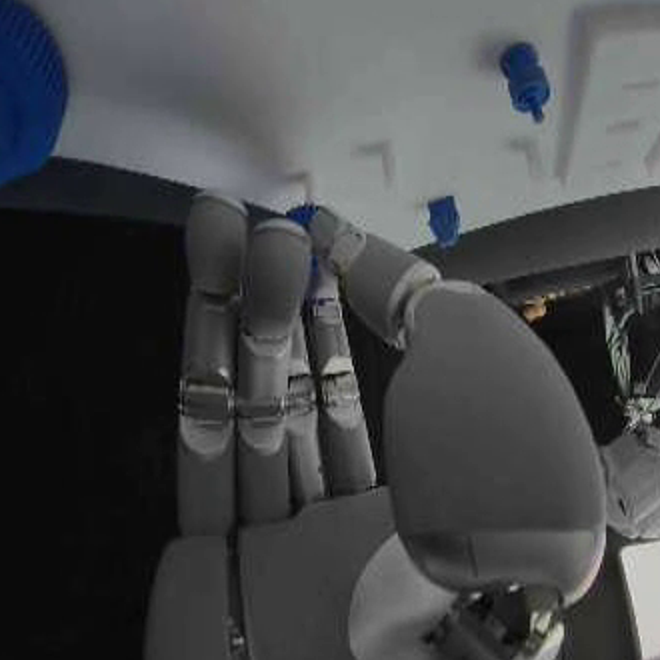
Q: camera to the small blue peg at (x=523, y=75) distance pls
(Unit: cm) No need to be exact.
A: 6
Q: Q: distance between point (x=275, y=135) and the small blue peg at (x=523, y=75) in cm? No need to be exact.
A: 9
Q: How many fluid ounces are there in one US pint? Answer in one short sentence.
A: One US pint is 16 US fluid ounces.
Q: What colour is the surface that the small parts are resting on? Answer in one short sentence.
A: The small parts are on a pale, whitish-grey surface.
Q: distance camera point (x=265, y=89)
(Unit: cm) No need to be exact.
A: 8
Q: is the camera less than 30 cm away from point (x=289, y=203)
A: Yes.
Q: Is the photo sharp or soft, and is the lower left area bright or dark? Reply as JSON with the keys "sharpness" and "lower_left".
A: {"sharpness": "soft", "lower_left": "dark"}
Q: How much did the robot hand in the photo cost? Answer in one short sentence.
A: The photo can't show what the robot hand cost, so I can't tell.
